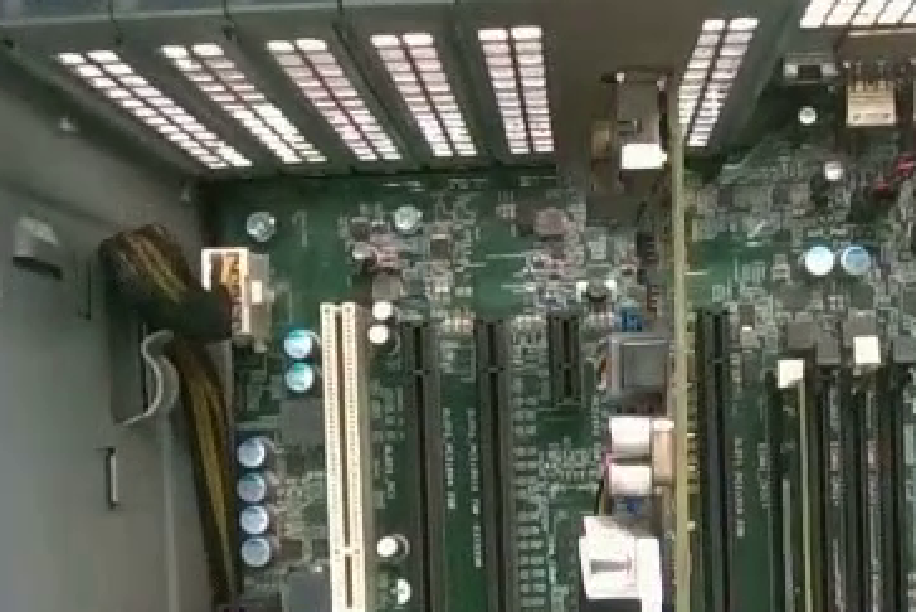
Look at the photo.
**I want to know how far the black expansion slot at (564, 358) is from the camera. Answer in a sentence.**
The depth is 28 centimeters.

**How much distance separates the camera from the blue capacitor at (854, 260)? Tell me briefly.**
Somewhere near 27 centimeters.

